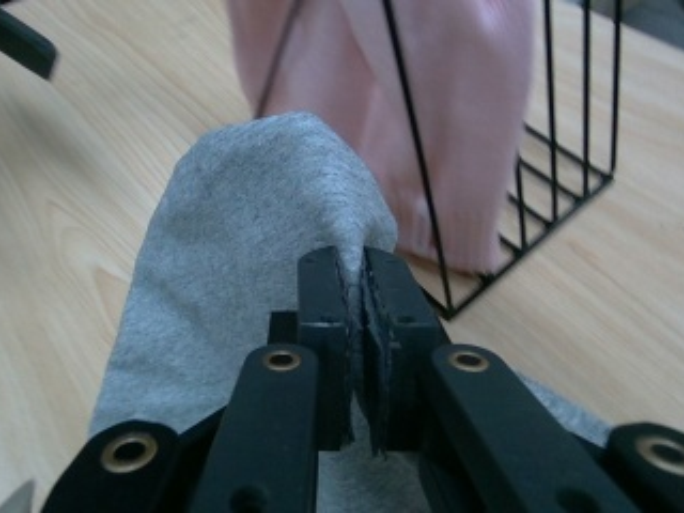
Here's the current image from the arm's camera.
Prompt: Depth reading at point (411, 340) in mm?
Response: From the viewpoint of this photo, point (411, 340) is 76 millimetres away.

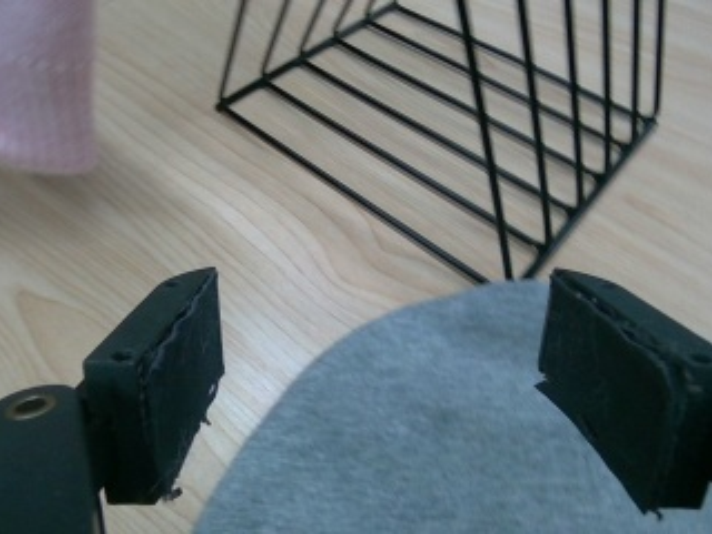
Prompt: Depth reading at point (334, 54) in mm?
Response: From the viewpoint of this photo, point (334, 54) is 306 millimetres away.

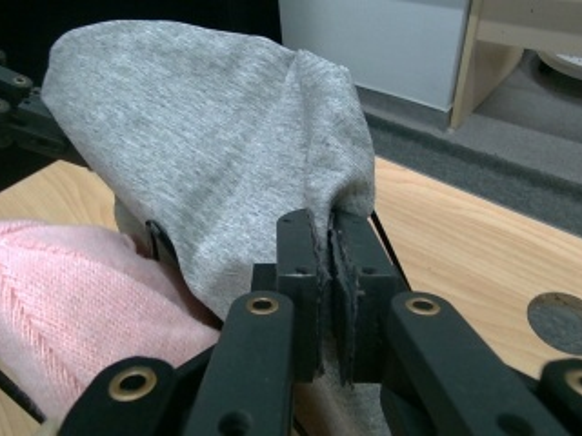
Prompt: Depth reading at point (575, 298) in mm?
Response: From the viewpoint of this photo, point (575, 298) is 291 millimetres away.

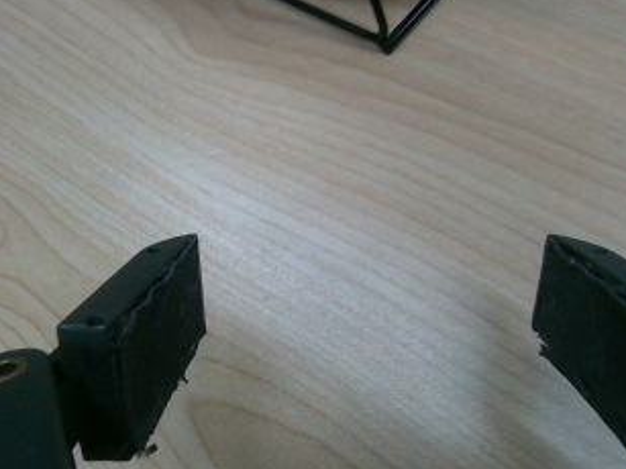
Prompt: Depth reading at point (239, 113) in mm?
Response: From the viewpoint of this photo, point (239, 113) is 154 millimetres away.

